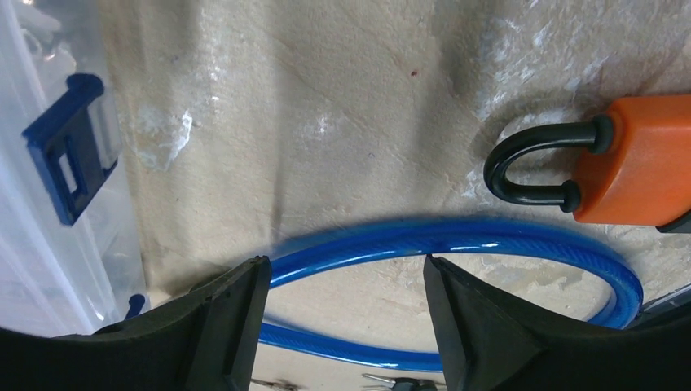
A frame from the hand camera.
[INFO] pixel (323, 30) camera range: 8.9 cm
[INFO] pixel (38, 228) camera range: 9.5 cm
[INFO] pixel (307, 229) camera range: 15.2 cm
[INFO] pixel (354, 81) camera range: 10.0 cm
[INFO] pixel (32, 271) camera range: 11.1 cm
